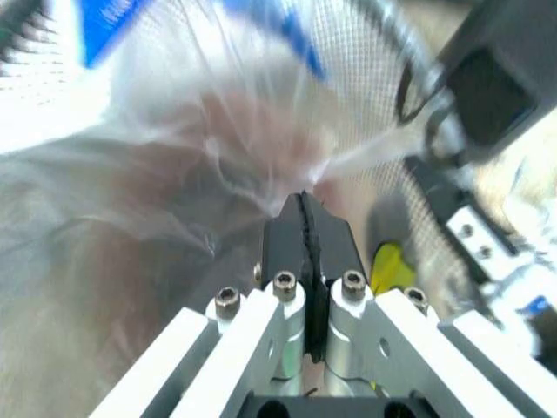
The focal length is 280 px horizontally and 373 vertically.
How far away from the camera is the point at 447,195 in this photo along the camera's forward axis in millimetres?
144

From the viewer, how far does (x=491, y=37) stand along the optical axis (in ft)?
1.78

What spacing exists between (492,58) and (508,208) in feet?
0.85

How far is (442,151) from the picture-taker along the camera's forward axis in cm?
14.5

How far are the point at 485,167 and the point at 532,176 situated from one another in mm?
134

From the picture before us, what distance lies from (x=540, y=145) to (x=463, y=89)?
32.3 cm

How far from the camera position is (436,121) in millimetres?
143

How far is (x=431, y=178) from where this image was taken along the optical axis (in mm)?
150

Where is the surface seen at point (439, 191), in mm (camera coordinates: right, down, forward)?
(85, -7, 146)

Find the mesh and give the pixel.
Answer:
[366,60]

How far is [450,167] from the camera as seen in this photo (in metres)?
0.14

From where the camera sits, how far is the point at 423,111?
147mm

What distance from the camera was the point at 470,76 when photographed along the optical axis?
0.58 meters

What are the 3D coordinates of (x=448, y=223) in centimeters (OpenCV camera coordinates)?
(8.7, 0.5, 14.1)
